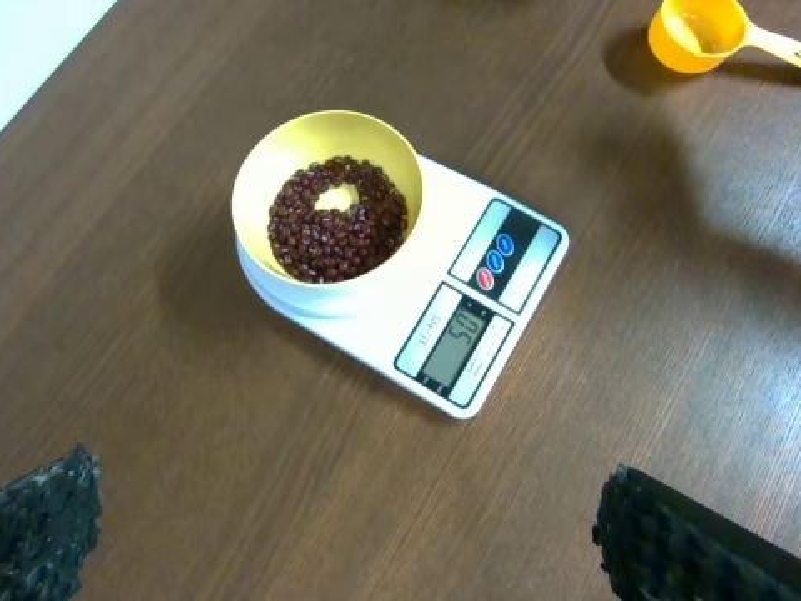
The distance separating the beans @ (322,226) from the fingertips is 281 millimetres.
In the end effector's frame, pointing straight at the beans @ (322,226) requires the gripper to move down.
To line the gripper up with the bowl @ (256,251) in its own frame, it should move 64 millimetres to the left and 49 millimetres down.
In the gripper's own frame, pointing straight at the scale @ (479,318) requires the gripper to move down.
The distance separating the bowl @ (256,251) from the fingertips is 262 millimetres.
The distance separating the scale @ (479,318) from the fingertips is 280 millimetres.
